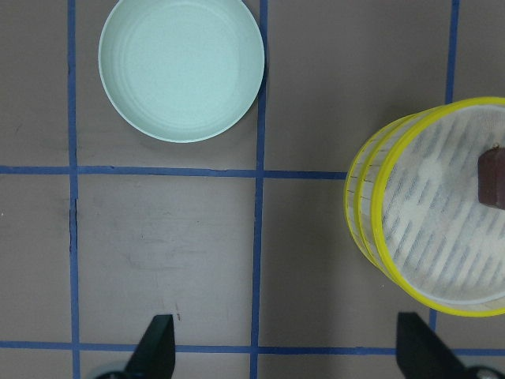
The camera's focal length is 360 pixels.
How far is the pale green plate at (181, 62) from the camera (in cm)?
43.5
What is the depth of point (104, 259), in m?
0.485
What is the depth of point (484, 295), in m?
0.398
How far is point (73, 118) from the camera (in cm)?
47.0
